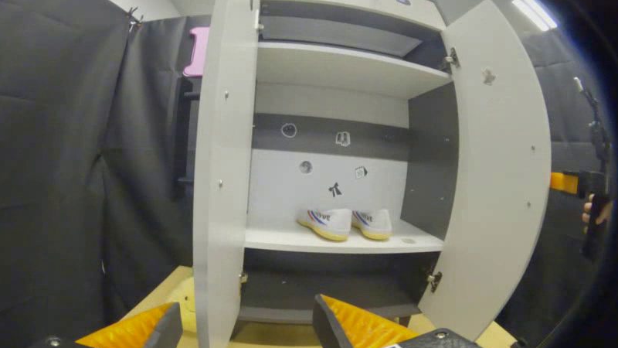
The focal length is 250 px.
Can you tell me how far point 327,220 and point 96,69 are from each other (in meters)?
1.158

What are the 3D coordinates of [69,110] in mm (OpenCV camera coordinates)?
(-877, -300, 569)

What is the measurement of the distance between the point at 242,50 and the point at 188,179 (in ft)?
2.538

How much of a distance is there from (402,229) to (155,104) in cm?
110.9

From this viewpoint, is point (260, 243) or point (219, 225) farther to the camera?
point (260, 243)

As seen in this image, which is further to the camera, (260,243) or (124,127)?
(124,127)

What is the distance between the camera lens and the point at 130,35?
0.839 meters

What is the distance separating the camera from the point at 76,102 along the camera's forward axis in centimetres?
60.2

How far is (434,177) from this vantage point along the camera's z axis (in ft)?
2.169

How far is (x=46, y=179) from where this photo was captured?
19.09 inches

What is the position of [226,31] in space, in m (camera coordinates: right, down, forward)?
(-0.074, -0.171, 0.207)

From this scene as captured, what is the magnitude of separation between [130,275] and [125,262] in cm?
8.5

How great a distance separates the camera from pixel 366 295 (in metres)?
0.709

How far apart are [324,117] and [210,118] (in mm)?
601

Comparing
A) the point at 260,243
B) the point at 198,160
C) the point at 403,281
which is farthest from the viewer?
the point at 403,281

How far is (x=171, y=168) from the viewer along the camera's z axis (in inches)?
35.36

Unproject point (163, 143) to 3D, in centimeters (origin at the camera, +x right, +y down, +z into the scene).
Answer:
(-60.0, -15.3, 89.4)

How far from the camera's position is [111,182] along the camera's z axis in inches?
33.03

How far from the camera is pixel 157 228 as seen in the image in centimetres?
89.7

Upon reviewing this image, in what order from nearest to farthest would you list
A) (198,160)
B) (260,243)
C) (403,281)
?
(198,160)
(260,243)
(403,281)

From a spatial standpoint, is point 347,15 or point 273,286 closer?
point 347,15

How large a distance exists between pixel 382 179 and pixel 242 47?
0.648 meters

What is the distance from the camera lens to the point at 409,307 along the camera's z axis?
0.619m
